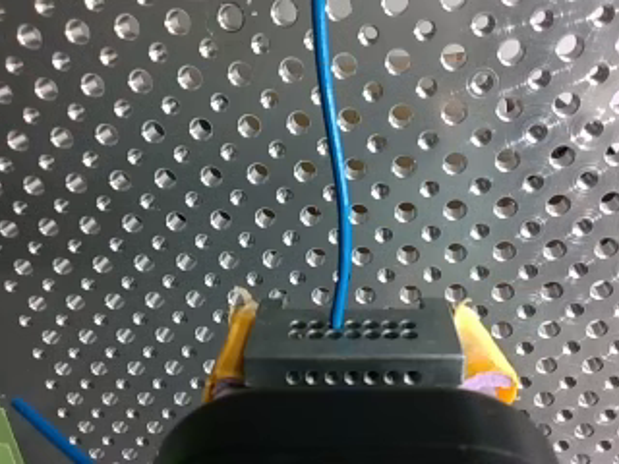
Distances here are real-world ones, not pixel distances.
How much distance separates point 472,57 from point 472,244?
7.6 cm

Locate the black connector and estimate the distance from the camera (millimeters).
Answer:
(356, 364), 103 millimeters

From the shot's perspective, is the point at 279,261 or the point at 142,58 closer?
the point at 142,58

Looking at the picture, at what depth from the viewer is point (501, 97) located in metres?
0.214

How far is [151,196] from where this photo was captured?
0.257 meters

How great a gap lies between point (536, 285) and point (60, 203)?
211mm

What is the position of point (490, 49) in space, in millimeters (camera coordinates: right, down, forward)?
(65, -65, 207)

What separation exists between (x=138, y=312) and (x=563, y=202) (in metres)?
0.198

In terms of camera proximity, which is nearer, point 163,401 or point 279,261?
point 279,261

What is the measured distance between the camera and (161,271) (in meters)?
0.271

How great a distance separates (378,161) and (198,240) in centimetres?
8.9

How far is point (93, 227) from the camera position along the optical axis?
0.879 feet

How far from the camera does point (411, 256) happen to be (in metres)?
0.251

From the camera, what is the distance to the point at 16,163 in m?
0.258

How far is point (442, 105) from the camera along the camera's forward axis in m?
0.218

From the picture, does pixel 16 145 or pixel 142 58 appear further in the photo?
pixel 16 145

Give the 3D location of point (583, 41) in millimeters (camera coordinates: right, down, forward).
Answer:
(96, -67, 201)

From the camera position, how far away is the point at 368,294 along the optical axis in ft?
0.863
